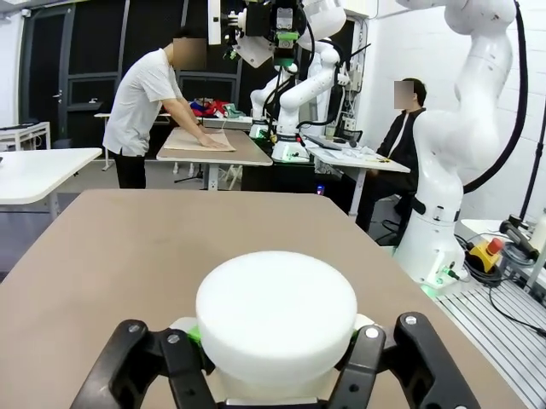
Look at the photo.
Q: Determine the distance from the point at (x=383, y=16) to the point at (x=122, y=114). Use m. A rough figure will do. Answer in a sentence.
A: My estimate is 3.7 metres.
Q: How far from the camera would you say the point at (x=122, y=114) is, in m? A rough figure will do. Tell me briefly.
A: Estimated at 1.6 metres.
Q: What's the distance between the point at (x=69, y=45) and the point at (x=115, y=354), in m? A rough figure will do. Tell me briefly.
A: 5.3 metres
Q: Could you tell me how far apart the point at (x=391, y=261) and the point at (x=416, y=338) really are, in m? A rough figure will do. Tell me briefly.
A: 0.4 metres or so.
